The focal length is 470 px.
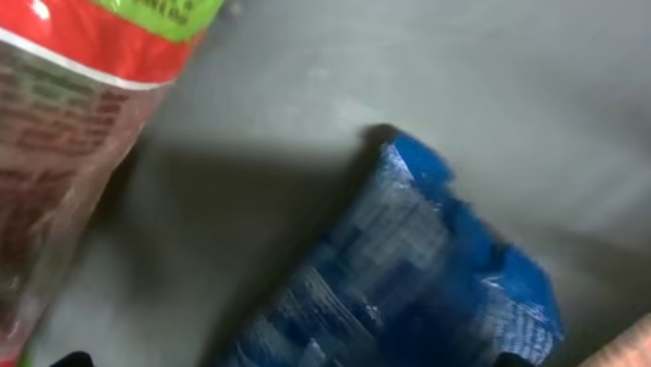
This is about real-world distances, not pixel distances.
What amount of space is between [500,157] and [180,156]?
10.1cm

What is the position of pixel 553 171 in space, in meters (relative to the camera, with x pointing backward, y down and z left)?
(-0.161, -0.004, -0.075)

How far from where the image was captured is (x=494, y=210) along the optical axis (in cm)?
16.0

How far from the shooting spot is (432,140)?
0.492 ft

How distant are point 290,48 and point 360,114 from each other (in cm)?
2.8

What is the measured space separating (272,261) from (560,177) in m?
0.099

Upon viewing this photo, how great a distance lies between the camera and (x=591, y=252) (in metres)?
0.171

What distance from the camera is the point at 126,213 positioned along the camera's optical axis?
13.8 cm

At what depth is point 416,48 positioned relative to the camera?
0.143 meters

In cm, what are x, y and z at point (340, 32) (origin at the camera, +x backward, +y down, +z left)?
(-13.8, -4.3, -0.4)

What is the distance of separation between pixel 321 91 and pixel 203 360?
96 millimetres

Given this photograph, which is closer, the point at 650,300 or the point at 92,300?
the point at 92,300

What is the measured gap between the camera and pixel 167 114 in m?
0.134

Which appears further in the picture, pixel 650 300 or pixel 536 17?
pixel 650 300

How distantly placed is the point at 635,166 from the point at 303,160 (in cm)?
11.4

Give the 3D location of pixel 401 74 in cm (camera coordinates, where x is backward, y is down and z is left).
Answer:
(-14.4, -3.2, -2.2)

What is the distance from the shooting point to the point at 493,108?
0.498ft

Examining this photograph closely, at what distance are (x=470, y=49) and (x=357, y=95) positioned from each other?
0.036 metres

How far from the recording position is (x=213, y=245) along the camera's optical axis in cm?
14.4

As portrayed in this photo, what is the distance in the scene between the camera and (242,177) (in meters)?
0.142

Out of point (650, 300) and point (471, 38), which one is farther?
point (650, 300)
